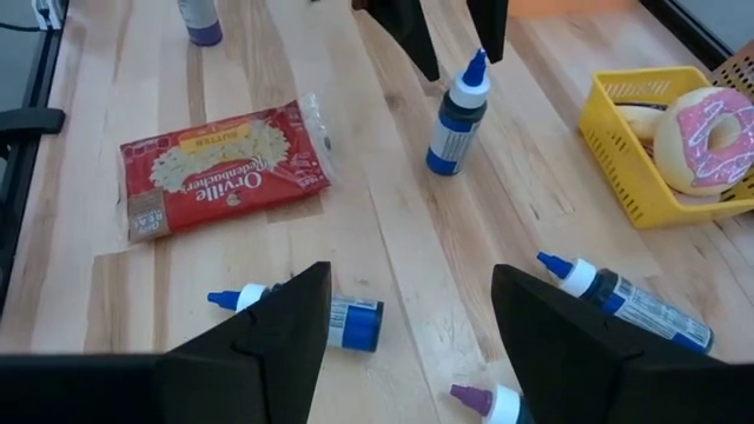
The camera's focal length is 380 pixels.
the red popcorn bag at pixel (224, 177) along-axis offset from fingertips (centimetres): 21.4
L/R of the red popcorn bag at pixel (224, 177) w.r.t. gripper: left
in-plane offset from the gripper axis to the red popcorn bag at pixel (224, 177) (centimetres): 13.9 to the left; 2.7 down
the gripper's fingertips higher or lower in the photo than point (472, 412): higher
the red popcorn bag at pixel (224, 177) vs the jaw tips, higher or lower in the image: higher
